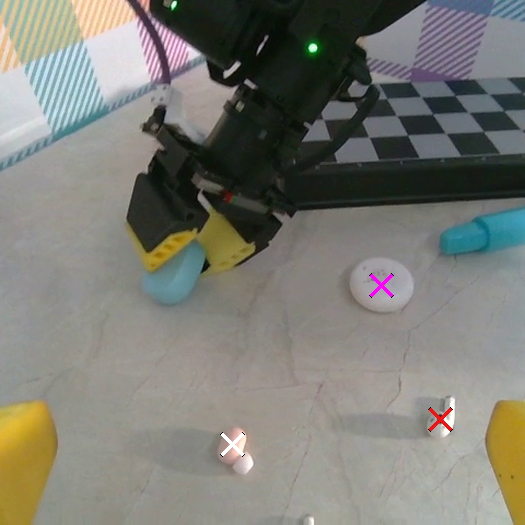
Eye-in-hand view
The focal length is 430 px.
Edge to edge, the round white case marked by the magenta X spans 0.050 meters.
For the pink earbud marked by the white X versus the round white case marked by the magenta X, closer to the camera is the pink earbud.
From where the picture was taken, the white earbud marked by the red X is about 0.273 meters away.
